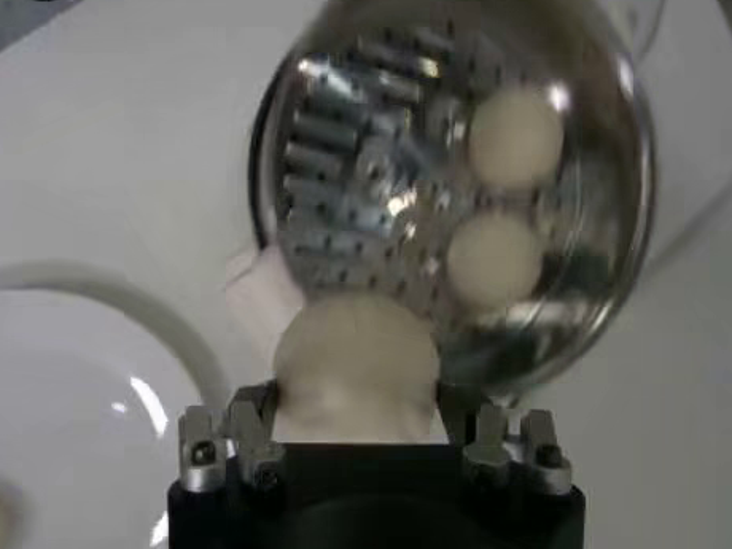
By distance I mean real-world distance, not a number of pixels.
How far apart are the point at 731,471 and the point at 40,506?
700 mm

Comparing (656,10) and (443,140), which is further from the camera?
(656,10)

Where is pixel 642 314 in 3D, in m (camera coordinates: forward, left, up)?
(0.657, -0.337, -0.049)

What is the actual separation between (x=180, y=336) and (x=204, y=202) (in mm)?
131

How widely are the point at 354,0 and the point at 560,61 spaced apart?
169 mm

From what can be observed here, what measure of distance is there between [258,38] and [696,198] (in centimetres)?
59.5

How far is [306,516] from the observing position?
13.0 centimetres

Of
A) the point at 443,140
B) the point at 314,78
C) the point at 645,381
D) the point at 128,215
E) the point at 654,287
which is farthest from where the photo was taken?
the point at 654,287

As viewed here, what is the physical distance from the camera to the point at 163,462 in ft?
1.615

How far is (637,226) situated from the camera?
1.304ft

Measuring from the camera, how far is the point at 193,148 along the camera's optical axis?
48.4 centimetres

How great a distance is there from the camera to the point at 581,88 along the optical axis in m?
0.410

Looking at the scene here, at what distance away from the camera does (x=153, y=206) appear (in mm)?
476

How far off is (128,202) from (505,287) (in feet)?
1.115

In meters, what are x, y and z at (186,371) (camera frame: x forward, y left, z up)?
(0.486, 0.171, -0.092)

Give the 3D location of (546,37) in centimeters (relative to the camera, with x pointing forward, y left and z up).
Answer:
(39.1, -13.3, 17.6)

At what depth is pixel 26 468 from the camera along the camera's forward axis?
1.485 feet

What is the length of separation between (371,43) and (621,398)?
18.46 inches

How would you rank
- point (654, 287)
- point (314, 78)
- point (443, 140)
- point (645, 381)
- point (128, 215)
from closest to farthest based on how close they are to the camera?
point (314, 78) < point (443, 140) < point (128, 215) < point (645, 381) < point (654, 287)

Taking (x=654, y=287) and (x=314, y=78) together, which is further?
(x=654, y=287)

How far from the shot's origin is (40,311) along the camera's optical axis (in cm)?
43.6

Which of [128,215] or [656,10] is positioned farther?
[656,10]

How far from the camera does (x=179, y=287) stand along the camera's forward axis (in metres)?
0.490
